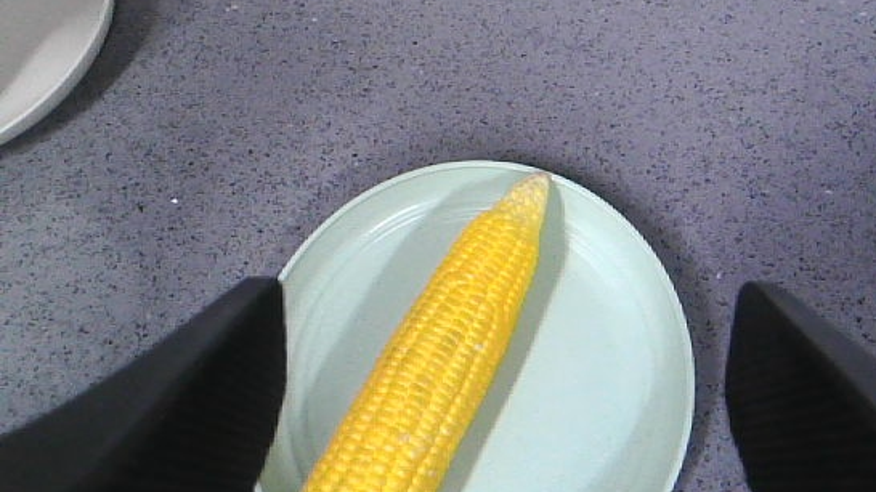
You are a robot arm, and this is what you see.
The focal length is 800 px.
Which direction along each gripper axis, and how far, to get the fingertips on the cob at (376, 478), in centimetres? Round it.
Left: 5 cm / down: 16 cm / forward: 14 cm.

The green plate at (568, 460): nearer than 10 cm to the end effector's fingertips?
Nope.

